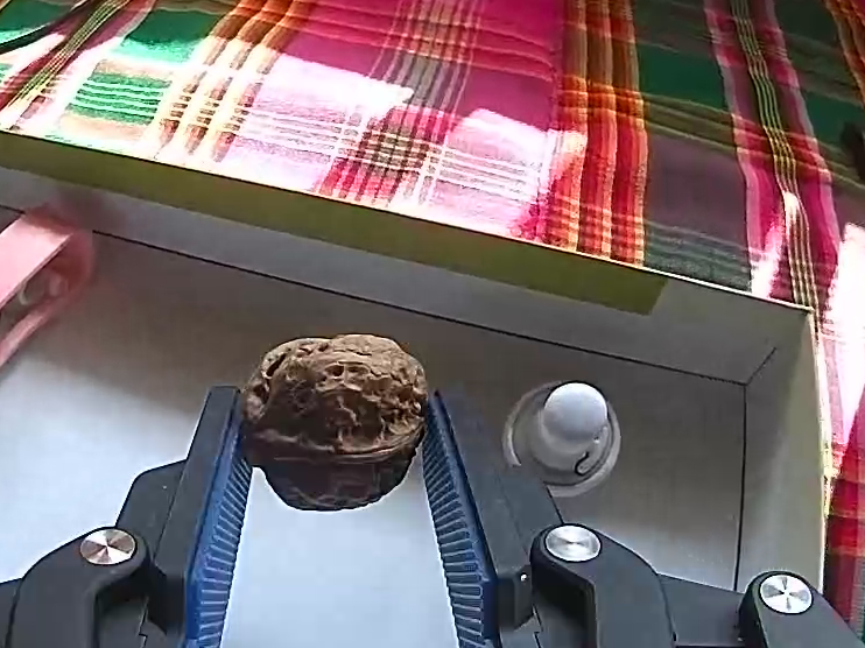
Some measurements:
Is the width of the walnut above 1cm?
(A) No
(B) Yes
B
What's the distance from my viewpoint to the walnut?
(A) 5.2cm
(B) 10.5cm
B
